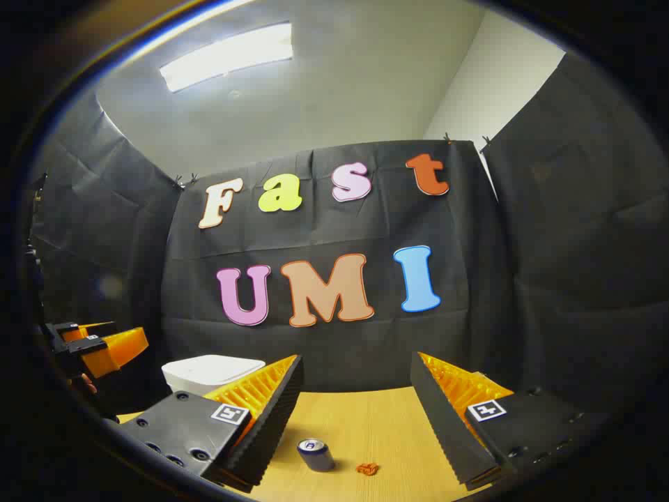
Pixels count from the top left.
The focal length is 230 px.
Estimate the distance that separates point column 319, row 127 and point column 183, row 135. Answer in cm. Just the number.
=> 140
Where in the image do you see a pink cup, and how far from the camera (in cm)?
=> No pink cup in view
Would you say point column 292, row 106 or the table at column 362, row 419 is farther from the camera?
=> point column 292, row 106
